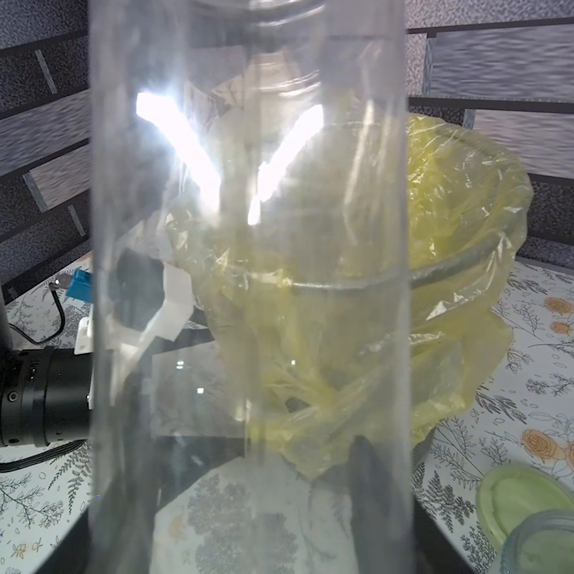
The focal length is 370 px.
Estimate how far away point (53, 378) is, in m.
0.225
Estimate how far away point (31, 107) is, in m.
0.682
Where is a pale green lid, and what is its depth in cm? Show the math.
Location: (518, 490)
Edges: (477, 518), (557, 481)
Apparent span = sqrt((557 - 477)^2 + (518 - 481)^2) = 88 px
Real span: about 8.0 cm
Depth = focal length * real span / apparent span = 370 * 8.0 / 88 = 33.6 cm
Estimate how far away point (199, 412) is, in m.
0.059
